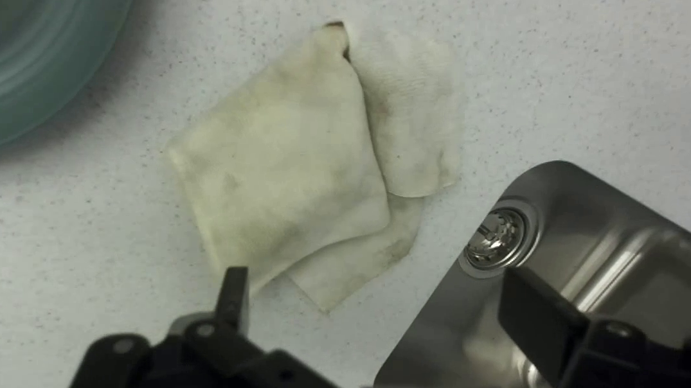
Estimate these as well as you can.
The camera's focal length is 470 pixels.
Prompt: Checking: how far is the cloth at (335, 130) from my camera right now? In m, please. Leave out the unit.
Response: 0.27

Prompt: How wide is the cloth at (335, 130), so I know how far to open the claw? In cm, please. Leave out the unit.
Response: 18

